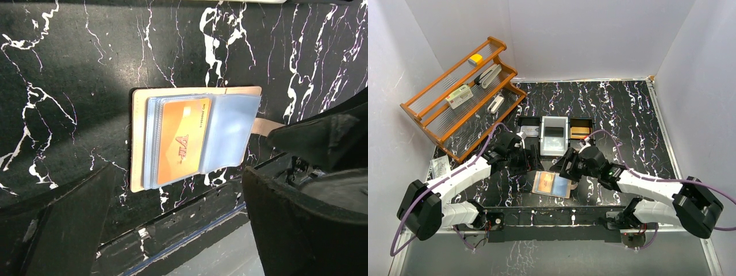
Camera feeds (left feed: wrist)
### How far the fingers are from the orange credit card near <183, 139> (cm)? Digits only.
7.5

